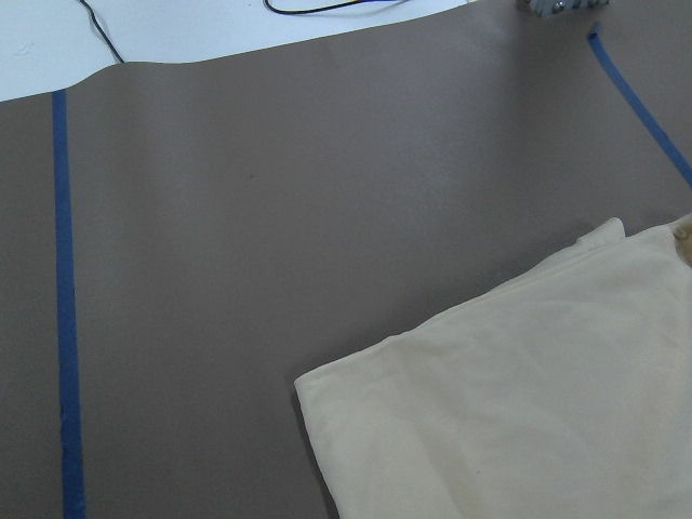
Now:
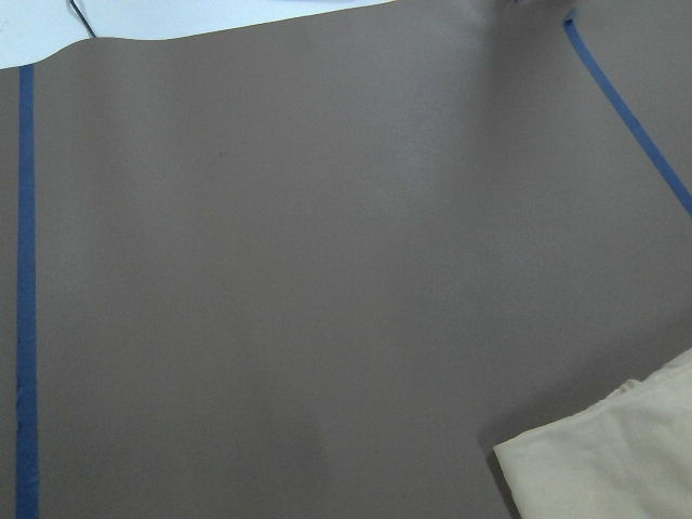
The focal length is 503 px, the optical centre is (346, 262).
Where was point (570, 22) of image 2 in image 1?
[594, 35]
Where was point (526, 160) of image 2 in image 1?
[555, 176]
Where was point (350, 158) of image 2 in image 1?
[380, 177]
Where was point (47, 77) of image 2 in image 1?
[78, 102]
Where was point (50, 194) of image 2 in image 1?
[86, 219]
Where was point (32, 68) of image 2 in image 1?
[64, 94]
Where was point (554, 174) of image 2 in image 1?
[584, 190]
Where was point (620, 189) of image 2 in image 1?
[651, 204]
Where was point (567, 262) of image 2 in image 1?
[601, 279]
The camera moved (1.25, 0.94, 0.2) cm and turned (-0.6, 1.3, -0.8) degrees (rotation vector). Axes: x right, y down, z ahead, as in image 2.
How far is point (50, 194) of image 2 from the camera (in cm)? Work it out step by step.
Match in image 1: (86, 219)
Lens distortion: small
Corrected for the turn = (86, 219) rotated by (0.6, -1.3, 0.8) degrees = (72, 209)
Shift in x = 72 − 50 = 22 px
Pixels from centre = 72 − 346 = -274 px
Depth = (focal length × move right − pixels from centre × move ahead) / shift = (503 × 1.25 − (-274) × 0.2) / 22 = (628.75 − (-54.8)) / 22 = 683.55 / 22 = 31.1 cm
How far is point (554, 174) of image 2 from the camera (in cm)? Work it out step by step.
Match in image 1: (584, 190)
Lens distortion: small
Corrected for the turn = (584, 190) rotated by (0.6, -1.3, 0.8) degrees = (572, 189)
Shift in x = 572 − 554 = 18 px
Pixels from centre = 572 − 346 = 226 px
Depth = (focal length × move right − pixels from centre × move ahead) / shift = (503 × 1.25 − 226 × 0.2) / 18 = (628.75 − 45.2) / 18 = 583.55 / 18 = 32.4 cm
